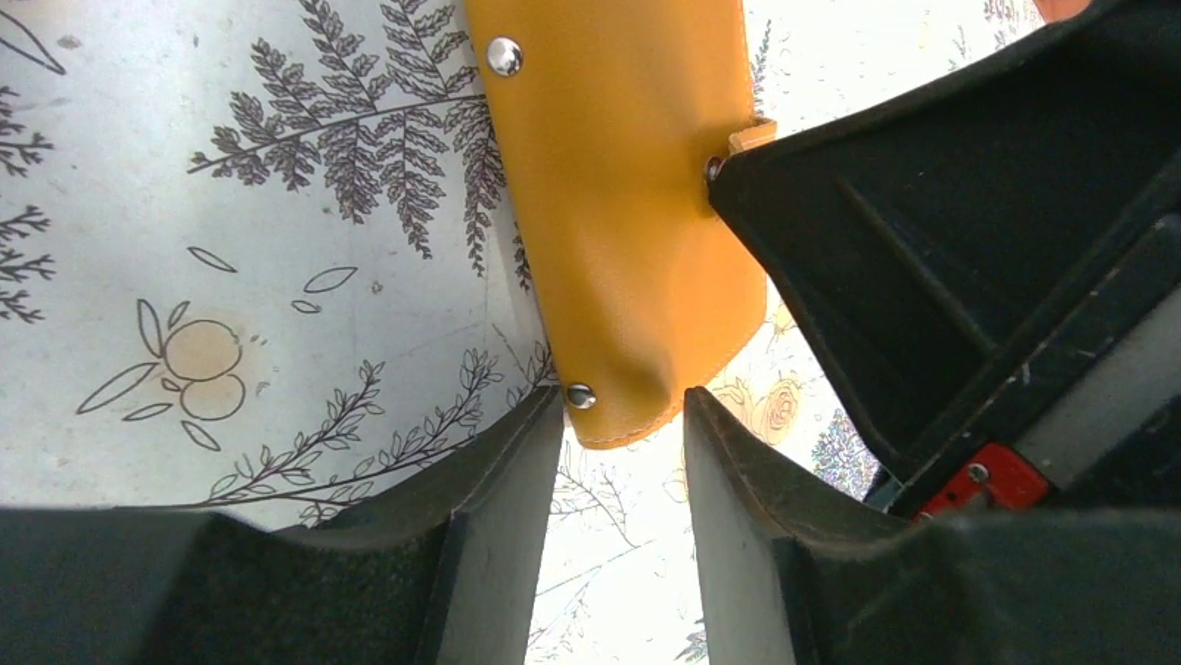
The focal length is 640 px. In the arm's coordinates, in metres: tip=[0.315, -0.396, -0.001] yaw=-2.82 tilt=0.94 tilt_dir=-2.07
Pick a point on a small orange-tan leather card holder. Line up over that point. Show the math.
Small orange-tan leather card holder: pixel (609, 40)
Spot straight below the gripper: (618, 399)
Error right in the picture ≈ -0.006 m
Error up in the picture ≈ 0.078 m
Picture right, in the arm's axes = (cos(yaw), sin(yaw)) = (cos(-2.82), sin(-2.82)) = (-0.949, -0.316)
Picture up, in the arm's axes = (-sin(yaw), cos(yaw)) = (0.316, -0.949)
Move = error right × picture right + error up × picture up = -0.006 × (-0.949, -0.316) + 0.078 × (0.316, -0.949) = (0.030, -0.072) m
Target = tip + move = (0.315, -0.396) + (0.030, -0.072) = (0.345, -0.468) m
Distance to move = √(0.030² + (-0.072)²) = 0.078 m
Lined up before the move (within 0.02 m)? 0.078 ≥ 0.02, so no
